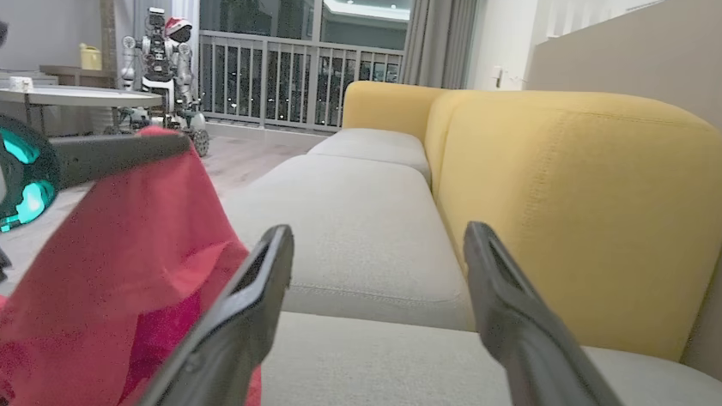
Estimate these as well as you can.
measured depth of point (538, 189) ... 0.59 m
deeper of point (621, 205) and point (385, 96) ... point (385, 96)
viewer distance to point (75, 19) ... 3.03 m
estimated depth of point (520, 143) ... 0.65 m
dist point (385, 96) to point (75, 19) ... 2.30 m
